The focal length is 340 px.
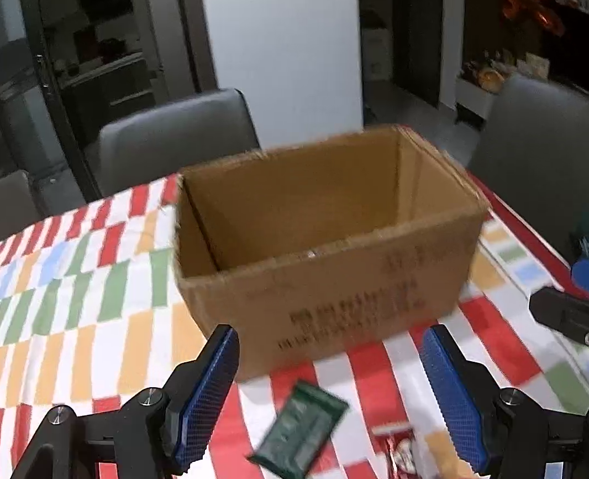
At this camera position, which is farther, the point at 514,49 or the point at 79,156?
the point at 514,49

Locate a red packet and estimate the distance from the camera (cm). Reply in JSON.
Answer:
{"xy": [398, 459], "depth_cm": 20.9}

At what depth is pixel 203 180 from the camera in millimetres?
311

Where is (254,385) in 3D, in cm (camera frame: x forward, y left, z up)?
(29.7, 3.9, -13.6)

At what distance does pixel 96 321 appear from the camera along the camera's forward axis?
0.38 meters

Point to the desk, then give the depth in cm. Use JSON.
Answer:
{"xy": [57, 286], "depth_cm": 43.9}

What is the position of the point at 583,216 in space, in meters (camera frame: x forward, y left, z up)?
(0.496, -0.572, 0.049)

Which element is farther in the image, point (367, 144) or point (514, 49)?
point (514, 49)

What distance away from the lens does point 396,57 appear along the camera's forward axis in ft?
9.91

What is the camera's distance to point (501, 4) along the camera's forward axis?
5.520 feet

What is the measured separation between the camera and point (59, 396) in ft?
0.97

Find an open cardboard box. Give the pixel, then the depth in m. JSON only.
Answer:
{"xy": [328, 254], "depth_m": 0.207}

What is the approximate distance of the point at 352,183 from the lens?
13.94 inches

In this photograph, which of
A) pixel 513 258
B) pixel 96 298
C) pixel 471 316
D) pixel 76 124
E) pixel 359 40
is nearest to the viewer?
pixel 471 316

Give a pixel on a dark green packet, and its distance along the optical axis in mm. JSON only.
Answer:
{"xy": [298, 430], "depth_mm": 250}

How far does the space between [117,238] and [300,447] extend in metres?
0.43

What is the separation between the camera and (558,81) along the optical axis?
6.271 feet

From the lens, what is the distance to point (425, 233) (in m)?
0.22

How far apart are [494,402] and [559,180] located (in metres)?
0.74

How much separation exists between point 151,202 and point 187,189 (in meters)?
0.30

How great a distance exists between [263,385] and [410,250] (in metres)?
0.18
